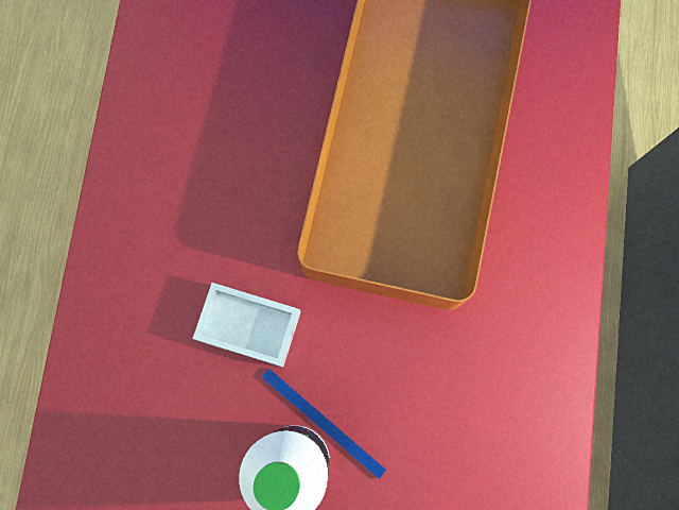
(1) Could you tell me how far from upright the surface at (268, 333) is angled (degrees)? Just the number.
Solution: 90
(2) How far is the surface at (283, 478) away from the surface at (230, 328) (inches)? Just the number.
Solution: 9.2
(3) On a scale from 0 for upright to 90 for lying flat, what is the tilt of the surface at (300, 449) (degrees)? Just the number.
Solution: 26
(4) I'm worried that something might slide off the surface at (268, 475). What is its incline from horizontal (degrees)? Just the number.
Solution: 0
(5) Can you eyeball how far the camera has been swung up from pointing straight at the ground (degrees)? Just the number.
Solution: 11
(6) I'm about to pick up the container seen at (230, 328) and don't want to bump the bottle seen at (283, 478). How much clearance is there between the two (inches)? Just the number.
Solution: 2.1
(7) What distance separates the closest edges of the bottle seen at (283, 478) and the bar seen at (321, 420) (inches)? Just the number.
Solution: 0.2
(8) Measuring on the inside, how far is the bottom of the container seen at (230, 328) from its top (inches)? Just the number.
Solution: 0.7
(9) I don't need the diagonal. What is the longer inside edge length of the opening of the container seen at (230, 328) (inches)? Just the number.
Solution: 2.9
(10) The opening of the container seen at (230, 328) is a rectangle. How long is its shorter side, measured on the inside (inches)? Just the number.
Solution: 1.7
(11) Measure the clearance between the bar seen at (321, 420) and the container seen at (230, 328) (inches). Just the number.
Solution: 0.2
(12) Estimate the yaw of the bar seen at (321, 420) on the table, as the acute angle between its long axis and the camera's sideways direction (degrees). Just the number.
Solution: 40
